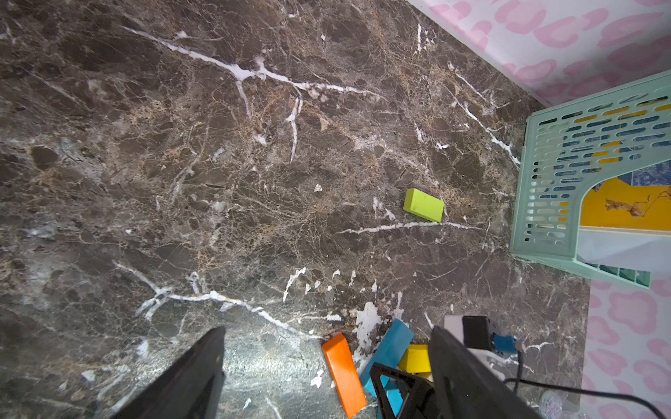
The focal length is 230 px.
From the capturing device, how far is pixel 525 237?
0.420 metres

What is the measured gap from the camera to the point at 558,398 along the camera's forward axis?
1.633ft

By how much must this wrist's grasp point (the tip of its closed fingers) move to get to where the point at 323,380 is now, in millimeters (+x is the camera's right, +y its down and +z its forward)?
(-5, 145, 193)

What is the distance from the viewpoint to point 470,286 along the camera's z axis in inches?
15.51

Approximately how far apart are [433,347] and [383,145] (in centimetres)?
27.1

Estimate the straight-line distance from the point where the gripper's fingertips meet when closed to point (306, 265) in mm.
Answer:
187

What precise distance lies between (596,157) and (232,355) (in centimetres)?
56.5

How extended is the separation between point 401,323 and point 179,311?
269 millimetres

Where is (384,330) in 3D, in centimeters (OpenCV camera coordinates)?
(7.8, 15.7, 32.4)

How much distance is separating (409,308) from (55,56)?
45.3 cm

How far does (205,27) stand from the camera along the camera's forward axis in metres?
0.239

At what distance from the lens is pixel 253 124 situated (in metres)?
0.257

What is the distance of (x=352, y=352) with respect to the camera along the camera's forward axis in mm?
304

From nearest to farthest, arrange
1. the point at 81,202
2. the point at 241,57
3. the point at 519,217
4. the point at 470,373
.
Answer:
the point at 470,373, the point at 81,202, the point at 241,57, the point at 519,217

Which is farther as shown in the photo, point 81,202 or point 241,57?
point 241,57

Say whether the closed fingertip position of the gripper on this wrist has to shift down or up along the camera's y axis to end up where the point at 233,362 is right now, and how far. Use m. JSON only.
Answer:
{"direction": "down", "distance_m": 0.101}

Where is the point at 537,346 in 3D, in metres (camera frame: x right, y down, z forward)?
(0.426, 0.259, 0.475)

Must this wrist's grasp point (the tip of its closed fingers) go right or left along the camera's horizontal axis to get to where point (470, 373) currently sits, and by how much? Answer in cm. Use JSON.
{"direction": "right", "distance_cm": 4.2}

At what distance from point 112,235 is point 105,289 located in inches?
1.75

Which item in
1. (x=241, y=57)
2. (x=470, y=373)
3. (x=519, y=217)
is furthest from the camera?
(x=519, y=217)

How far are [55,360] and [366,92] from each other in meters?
0.401

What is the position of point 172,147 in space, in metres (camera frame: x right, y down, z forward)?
(-0.150, -0.056, 0.227)

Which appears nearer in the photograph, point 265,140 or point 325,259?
point 265,140

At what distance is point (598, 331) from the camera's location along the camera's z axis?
0.549 metres

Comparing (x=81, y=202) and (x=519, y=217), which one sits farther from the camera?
(x=519, y=217)

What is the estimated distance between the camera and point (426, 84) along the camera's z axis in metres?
0.358

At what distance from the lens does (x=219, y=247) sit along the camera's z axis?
24.2 cm
